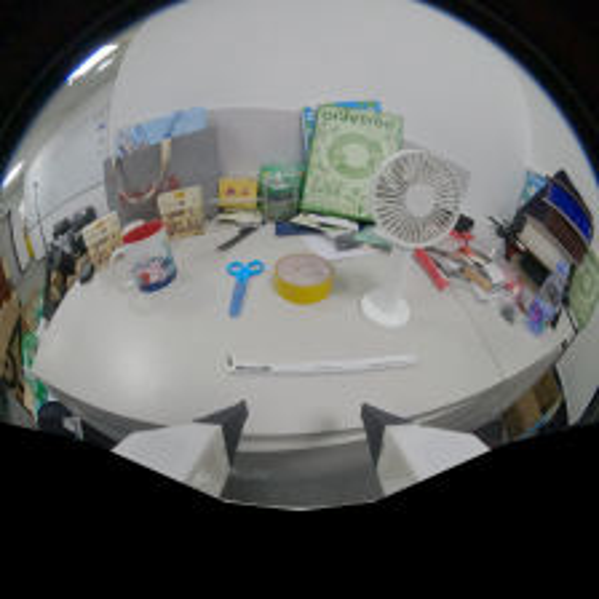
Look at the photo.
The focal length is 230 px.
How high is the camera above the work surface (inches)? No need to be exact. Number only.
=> 8
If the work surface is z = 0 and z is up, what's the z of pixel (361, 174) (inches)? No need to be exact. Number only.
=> 5
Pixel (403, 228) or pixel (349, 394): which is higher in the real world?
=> pixel (403, 228)
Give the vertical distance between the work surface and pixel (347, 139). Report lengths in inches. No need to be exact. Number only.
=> 8
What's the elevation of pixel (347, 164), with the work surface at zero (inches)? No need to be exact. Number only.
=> 6
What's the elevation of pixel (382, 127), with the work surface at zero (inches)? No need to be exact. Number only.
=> 10
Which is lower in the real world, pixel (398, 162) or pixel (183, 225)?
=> pixel (183, 225)
